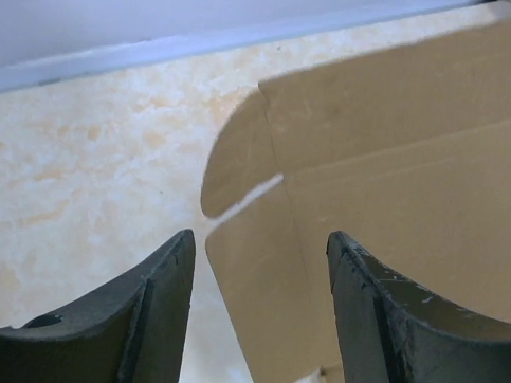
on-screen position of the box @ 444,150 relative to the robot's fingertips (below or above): Above.
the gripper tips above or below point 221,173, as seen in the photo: Below.
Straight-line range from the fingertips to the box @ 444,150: 15.3 cm.
